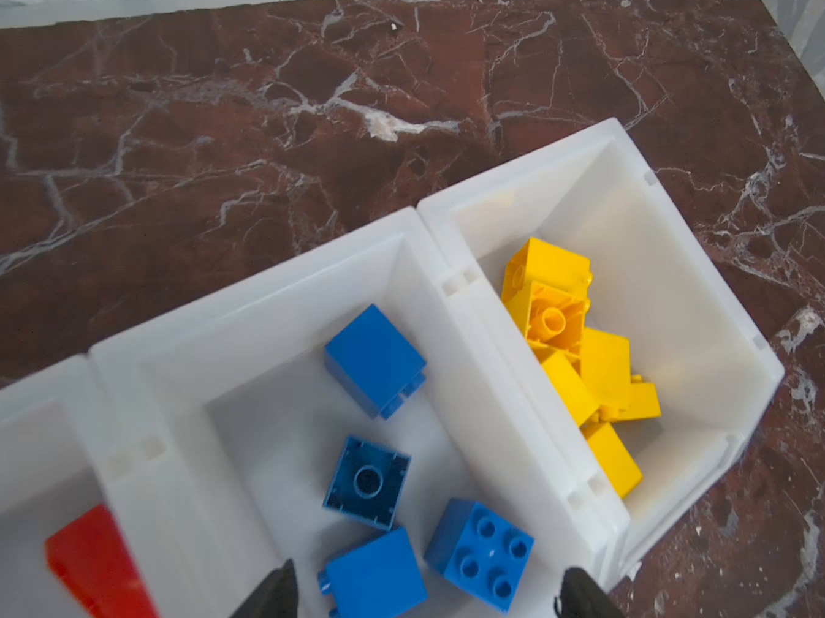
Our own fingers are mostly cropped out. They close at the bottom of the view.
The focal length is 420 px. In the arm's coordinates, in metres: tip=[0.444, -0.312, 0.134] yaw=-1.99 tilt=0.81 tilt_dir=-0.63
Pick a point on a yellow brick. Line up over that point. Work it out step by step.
Yellow brick: at (616, 461)
Where the gripper would land: (376, 549)
Error right in the image ≈ 0.118 m
Error up in the image ≈ 0.037 m
Image right, in the arm's axes = (cos(yaw), sin(yaw)) = (cos(-1.99), sin(-1.99)) = (-0.407, -0.913)
Image up, in the arm's axes = (-sin(yaw), cos(yaw)) = (0.913, -0.407)
Move = error right × image right + error up × image up = 0.118 × (-0.407, -0.913) + 0.037 × (0.913, -0.407) = (-0.014, -0.123) m
New position = tip + move = (0.444, -0.312) + (-0.014, -0.123) = (0.430, -0.435) m
Distance to move = √((-0.014)² + (-0.123)²) = 0.124 m
Lined up before moving (within 0.02 m)? 0.124 ≥ 0.02, so no
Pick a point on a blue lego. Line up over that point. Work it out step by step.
Blue lego: at (477, 550)
Where the gripper would land: (376, 549)
Error right in the image ≈ 0.040 m
Error up in the image ≈ 0.001 m
Image right, in the arm's axes = (cos(yaw), sin(yaw)) = (cos(-1.99), sin(-1.99)) = (-0.407, -0.913)
Image up, in the arm's axes = (-sin(yaw), cos(yaw)) = (0.913, -0.407)
Move = error right × image right + error up × image up = 0.040 × (-0.407, -0.913) + 0.001 × (0.913, -0.407) = (-0.015, -0.037) m
New position = tip + move = (0.444, -0.312) + (-0.015, -0.037) = (0.429, -0.349) m
Distance to move = √((-0.015)² + (-0.037)²) = 0.040 m
Lined up before moving (within 0.02 m)? 0.040 ≥ 0.02, so no
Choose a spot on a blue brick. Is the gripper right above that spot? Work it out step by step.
Blue brick: at (371, 579)
Where the gripper would land: (376, 549)
Error right in the image ≈ -0.002 m
Error up in the image ≈ -0.011 m
Image right, in the arm's axes = (cos(yaw), sin(yaw)) = (cos(-1.99), sin(-1.99)) = (-0.407, -0.913)
Image up, in the arm's axes = (-sin(yaw), cos(yaw)) = (0.913, -0.407)
Move = error right × image right + error up × image up = -0.002 × (-0.407, -0.913) + (-0.011) × (0.913, -0.407) = (-0.009, 0.006) m
New position = tip + move = (0.444, -0.312) + (-0.009, 0.006) = (0.435, -0.306) m
Distance to move = √((-0.009)² + 0.006²) = 0.011 m
Lined up (within 0.02 m)? 0.011 < 0.02, so yes
